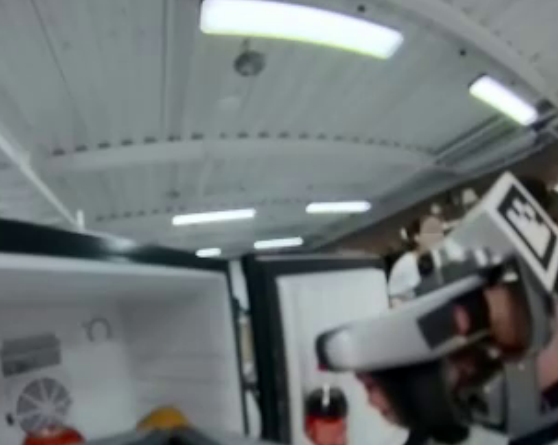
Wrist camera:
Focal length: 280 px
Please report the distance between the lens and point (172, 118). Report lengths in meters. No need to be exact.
about 2.4 m
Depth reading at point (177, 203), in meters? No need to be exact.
about 4.1 m
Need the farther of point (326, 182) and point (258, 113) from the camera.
point (326, 182)
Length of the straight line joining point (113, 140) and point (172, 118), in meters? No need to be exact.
about 0.6 m
